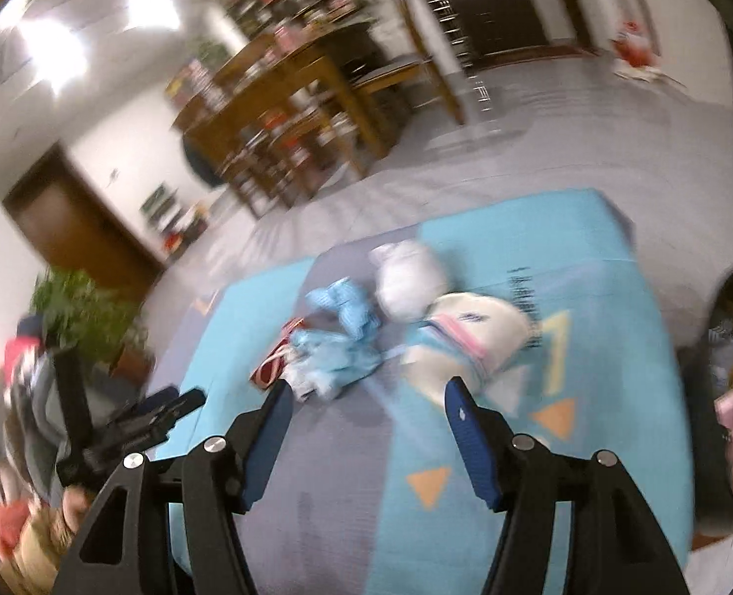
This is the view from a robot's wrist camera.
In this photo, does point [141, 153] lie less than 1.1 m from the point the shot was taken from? No
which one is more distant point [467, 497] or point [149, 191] point [149, 191]
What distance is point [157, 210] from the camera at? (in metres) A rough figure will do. 2.4
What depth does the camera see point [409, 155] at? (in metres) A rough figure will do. 1.4
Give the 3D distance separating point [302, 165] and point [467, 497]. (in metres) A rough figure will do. 2.0
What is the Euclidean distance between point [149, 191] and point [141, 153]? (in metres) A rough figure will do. 0.4
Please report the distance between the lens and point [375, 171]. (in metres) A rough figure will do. 1.4
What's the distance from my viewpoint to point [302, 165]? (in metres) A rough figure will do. 1.9
